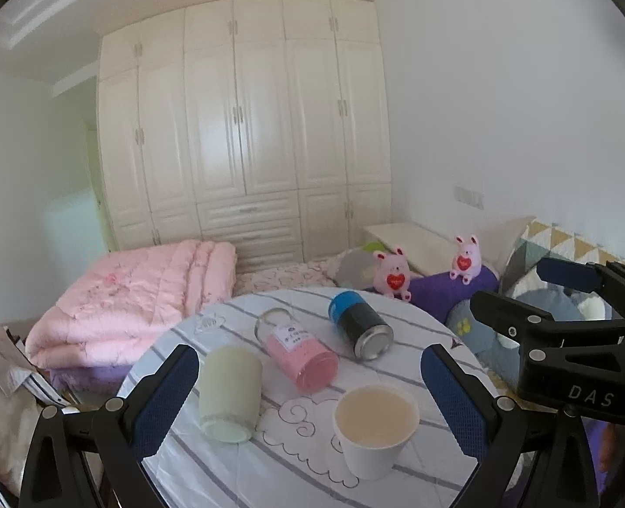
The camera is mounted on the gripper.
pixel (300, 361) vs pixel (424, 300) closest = Pixel (300, 361).
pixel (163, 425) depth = 69 mm.
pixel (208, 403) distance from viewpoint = 240 mm.
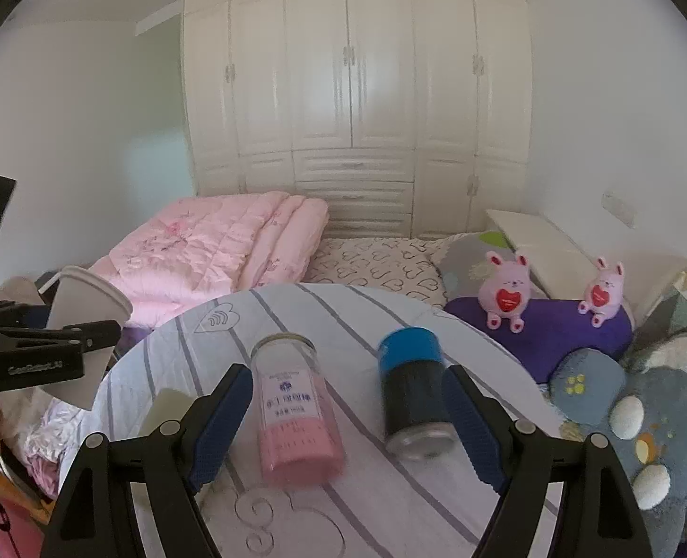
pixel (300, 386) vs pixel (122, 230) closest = Pixel (300, 386).
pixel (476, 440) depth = 75 mm.
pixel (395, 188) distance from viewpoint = 1809 mm.
